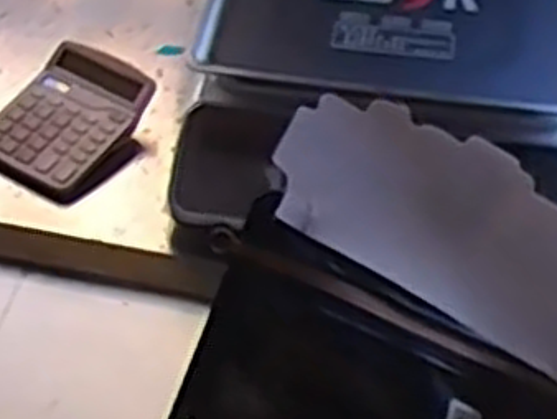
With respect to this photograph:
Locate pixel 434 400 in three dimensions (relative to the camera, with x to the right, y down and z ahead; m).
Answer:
(0.060, 0.074, 0.439)

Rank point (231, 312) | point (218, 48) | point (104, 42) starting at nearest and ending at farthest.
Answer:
1. point (231, 312)
2. point (218, 48)
3. point (104, 42)

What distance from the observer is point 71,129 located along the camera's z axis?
99.7 centimetres

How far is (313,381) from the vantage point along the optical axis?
0.432 metres

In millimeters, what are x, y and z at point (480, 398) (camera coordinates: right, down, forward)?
(80, 75, 453)

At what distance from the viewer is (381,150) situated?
45.4 cm

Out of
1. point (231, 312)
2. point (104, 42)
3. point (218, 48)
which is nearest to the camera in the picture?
point (231, 312)

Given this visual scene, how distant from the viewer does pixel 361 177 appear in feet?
1.482

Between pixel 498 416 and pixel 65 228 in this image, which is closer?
pixel 498 416

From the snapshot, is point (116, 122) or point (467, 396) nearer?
point (467, 396)

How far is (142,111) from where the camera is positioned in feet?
3.347

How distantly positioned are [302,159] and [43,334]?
5.113 feet

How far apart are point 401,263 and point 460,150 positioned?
0.052 m

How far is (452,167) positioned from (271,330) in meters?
0.101

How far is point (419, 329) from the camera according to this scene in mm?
448

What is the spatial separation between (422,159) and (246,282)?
9.0cm

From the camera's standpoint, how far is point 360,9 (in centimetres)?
99.8

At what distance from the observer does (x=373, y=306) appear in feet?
1.460

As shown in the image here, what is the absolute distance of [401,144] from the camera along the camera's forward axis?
456 mm

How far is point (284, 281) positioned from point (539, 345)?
0.354 feet

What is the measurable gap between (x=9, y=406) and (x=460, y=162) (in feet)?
5.208

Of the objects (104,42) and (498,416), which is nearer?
(498,416)

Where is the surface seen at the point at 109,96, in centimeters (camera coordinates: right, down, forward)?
(-15.8, -10.6, 102.0)
